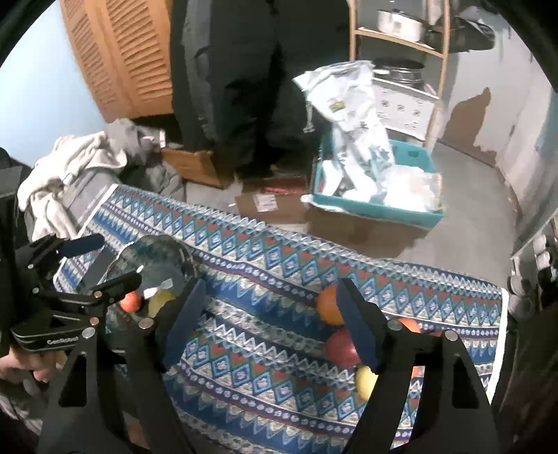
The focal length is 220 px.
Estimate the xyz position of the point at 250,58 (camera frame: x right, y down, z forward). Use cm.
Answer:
(-4.3, -38.1, 38.0)

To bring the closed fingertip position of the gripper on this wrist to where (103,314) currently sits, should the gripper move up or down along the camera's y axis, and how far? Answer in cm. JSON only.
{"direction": "down", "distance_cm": 2.5}

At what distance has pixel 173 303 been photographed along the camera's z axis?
8.5cm

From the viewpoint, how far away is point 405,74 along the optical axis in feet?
1.545

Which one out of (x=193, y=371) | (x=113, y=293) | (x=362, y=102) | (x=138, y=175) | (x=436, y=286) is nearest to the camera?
(x=113, y=293)

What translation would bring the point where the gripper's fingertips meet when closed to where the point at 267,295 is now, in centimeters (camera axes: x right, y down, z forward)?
(-0.6, 7.9, 21.3)

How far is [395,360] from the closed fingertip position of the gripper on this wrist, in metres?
0.087

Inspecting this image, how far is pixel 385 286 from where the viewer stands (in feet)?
1.046

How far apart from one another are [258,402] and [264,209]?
0.635 metres

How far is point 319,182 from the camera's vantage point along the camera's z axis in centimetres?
54.9

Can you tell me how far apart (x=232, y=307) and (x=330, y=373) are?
0.635ft

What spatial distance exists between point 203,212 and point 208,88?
0.324 metres

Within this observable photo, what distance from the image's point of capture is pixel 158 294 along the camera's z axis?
32.4 cm

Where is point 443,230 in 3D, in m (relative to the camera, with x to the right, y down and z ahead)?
(0.796, 0.020, 0.753)

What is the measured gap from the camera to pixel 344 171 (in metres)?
0.519

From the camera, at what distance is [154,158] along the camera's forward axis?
0.903 m

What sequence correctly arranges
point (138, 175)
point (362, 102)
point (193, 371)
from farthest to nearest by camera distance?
point (138, 175), point (362, 102), point (193, 371)

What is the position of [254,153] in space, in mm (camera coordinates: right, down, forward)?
(-48, -217, 620)

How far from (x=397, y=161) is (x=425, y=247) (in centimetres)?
41.6

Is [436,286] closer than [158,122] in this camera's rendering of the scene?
Yes

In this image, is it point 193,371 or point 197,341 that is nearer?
point 193,371

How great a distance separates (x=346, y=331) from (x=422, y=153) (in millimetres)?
588

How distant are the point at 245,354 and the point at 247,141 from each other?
0.516m

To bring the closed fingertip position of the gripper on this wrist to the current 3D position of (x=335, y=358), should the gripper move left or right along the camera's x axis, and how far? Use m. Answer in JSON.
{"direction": "right", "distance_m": 0.090}

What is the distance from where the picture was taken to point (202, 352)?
11.14 inches

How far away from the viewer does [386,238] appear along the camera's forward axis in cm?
53.4
